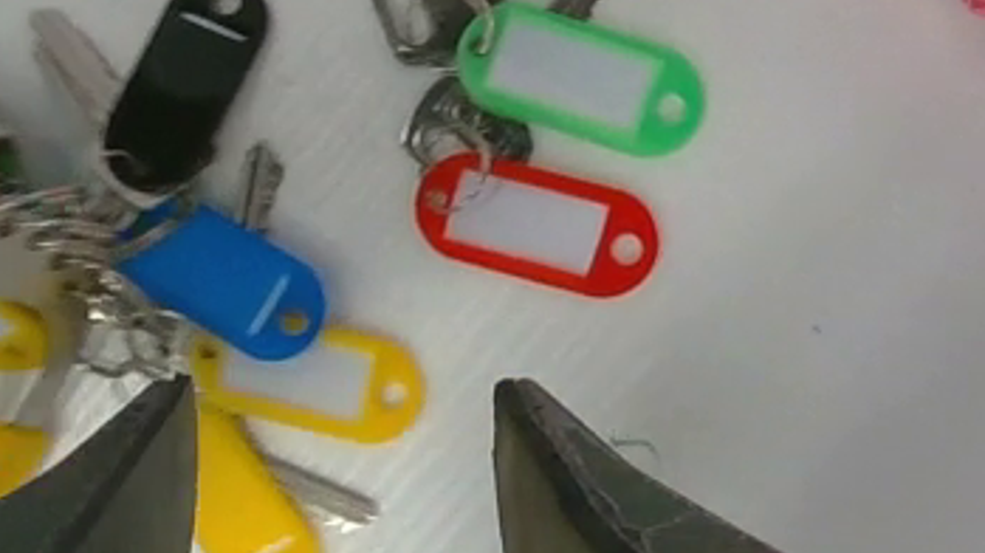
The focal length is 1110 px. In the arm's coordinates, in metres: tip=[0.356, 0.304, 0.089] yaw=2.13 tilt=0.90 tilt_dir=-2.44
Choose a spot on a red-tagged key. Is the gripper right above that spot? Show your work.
Red-tagged key: at (532, 224)
Going straight down, the gripper lands at: (411, 358)
Gap right in the picture ≈ 0.024 m
Gap up in the picture ≈ 0.027 m
Picture right, in the arm's axes = (cos(yaw), sin(yaw)) = (cos(2.13), sin(2.13)) = (-0.531, 0.848)
Picture up, in the arm's axes = (-sin(yaw), cos(yaw)) = (-0.848, -0.531)
Move = gap right × picture right + gap up × picture up = 0.024 × (-0.531, 0.848) + 0.027 × (-0.848, -0.531) = (-0.036, 0.006) m
New position = tip + move = (0.356, 0.304) + (-0.036, 0.006) = (0.320, 0.310) m
Distance to move = √((-0.036)² + 0.006²) = 0.036 m
Lined up (within 0.02 m)? 0.036 ≥ 0.02, so no
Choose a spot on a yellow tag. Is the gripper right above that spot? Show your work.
Yellow tag: at (354, 387)
Going straight down, the gripper lands at: (411, 358)
Gap right in the picture ≈ -0.012 m
Gap up in the picture ≈ -0.006 m
Picture right, in the arm's axes = (cos(yaw), sin(yaw)) = (cos(2.13), sin(2.13)) = (-0.531, 0.848)
Picture up, in the arm's axes = (-sin(yaw), cos(yaw)) = (-0.848, -0.531)
Move = gap right × picture right + gap up × picture up = -0.012 × (-0.531, 0.848) + (-0.006) × (-0.848, -0.531) = (0.011, -0.007) m
New position = tip + move = (0.356, 0.304) + (0.011, -0.007) = (0.367, 0.297) m
Distance to move = √(0.011² + (-0.007)²) = 0.013 m
Lined up (within 0.02 m)? 0.013 < 0.02, so yes
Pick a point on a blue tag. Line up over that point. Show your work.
Blue tag: at (210, 272)
Going straight down, the gripper lands at: (411, 358)
Gap right in the picture ≈ -0.040 m
Gap up in the picture ≈ 0.018 m
Picture right, in the arm's axes = (cos(yaw), sin(yaw)) = (cos(2.13), sin(2.13)) = (-0.531, 0.848)
Picture up, in the arm's axes = (-sin(yaw), cos(yaw)) = (-0.848, -0.531)
Move = gap right × picture right + gap up × picture up = -0.040 × (-0.531, 0.848) + 0.018 × (-0.848, -0.531) = (0.006, -0.043) m
New position = tip + move = (0.356, 0.304) + (0.006, -0.043) = (0.362, 0.261) m
Distance to move = √(0.006² + (-0.043)²) = 0.043 m
Lined up already (within 0.02 m)? 0.043 ≥ 0.02, so no
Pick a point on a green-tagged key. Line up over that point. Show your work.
Green-tagged key: at (625, 91)
Going straight down, the gripper lands at: (411, 358)
Gap right in the picture ≈ 0.042 m
Gap up in the picture ≈ 0.053 m
Picture right, in the arm's axes = (cos(yaw), sin(yaw)) = (cos(2.13), sin(2.13)) = (-0.531, 0.848)
Picture up, in the arm's axes = (-sin(yaw), cos(yaw)) = (-0.848, -0.531)
Move = gap right × picture right + gap up × picture up = 0.042 × (-0.531, 0.848) + 0.053 × (-0.848, -0.531) = (-0.067, 0.007) m
New position = tip + move = (0.356, 0.304) + (-0.067, 0.007) = (0.289, 0.311) m
Distance to move = √((-0.067)² + 0.007²) = 0.067 m
Lined up already (within 0.02 m)? 0.067 ≥ 0.02, so no
